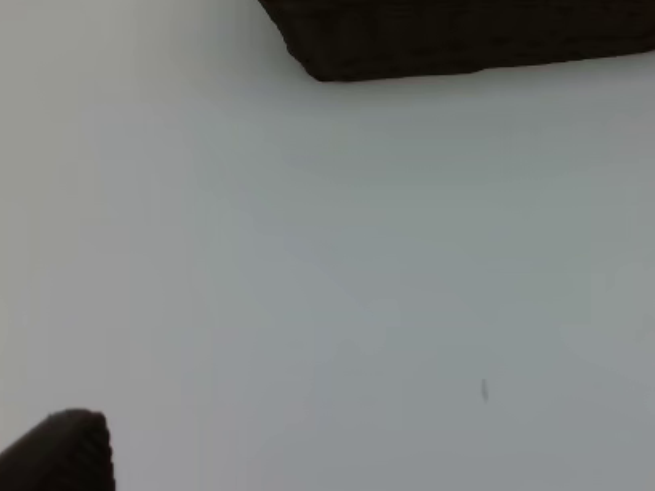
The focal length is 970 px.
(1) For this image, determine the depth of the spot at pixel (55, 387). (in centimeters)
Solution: About 42.8 cm.
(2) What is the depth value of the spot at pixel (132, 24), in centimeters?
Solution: About 57.8 cm.
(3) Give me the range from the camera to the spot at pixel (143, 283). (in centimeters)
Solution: About 45.8 cm.
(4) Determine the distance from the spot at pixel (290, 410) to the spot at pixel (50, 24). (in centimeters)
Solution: About 30.2 cm.
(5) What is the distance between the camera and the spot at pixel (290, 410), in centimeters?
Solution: About 41.1 cm.
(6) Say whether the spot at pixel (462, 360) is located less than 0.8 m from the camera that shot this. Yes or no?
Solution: Yes.
